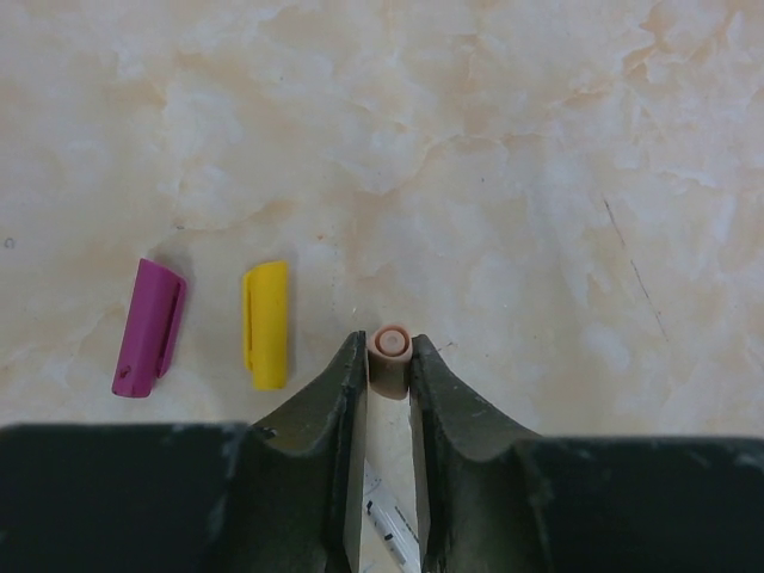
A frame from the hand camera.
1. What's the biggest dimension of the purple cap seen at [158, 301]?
It's about 4.1cm long.
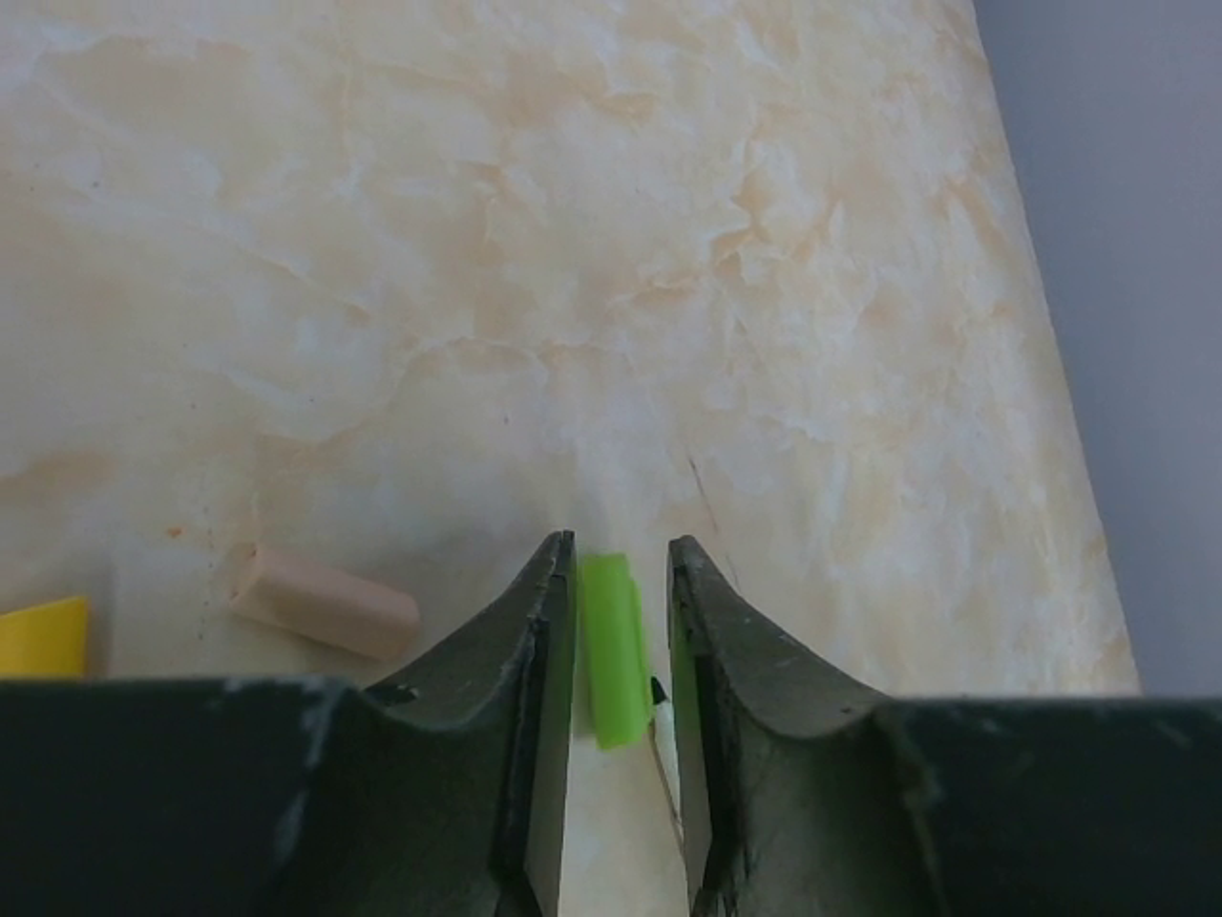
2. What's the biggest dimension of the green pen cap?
It's about 4.2cm long.
